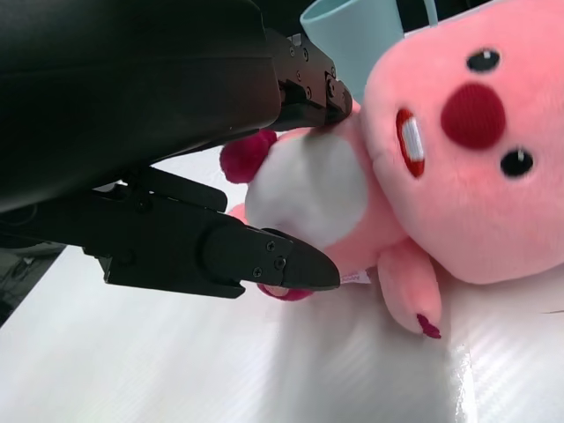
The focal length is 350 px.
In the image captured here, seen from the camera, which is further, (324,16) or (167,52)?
(324,16)

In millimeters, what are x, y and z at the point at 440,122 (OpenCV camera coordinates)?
(52, -30, 117)

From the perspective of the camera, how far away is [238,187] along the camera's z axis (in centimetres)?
37.1

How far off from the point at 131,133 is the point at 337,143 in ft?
0.310

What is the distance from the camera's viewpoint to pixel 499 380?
0.146 meters

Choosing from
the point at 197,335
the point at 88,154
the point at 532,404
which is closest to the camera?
the point at 88,154

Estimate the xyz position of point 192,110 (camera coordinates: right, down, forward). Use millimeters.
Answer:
(-19, -20, 69)

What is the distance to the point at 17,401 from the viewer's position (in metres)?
0.309

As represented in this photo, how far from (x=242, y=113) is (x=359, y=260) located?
107mm

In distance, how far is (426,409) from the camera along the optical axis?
151mm

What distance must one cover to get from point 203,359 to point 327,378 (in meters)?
0.093

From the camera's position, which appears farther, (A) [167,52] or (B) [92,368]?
(B) [92,368]

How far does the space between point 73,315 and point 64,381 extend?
0.086 meters

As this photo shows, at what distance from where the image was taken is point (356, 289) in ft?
0.698

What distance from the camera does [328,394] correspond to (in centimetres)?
17.6

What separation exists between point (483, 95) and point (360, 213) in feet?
0.200

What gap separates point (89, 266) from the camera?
1.402 feet

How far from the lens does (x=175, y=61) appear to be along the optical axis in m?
0.066

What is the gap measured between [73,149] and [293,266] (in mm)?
81

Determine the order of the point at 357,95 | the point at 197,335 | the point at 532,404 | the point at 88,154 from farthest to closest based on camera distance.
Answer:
the point at 357,95, the point at 197,335, the point at 532,404, the point at 88,154

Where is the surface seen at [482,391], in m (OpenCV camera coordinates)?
(0.083, 0.076, 0.146)

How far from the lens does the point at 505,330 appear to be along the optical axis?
0.158 m

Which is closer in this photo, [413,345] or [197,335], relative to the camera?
[413,345]
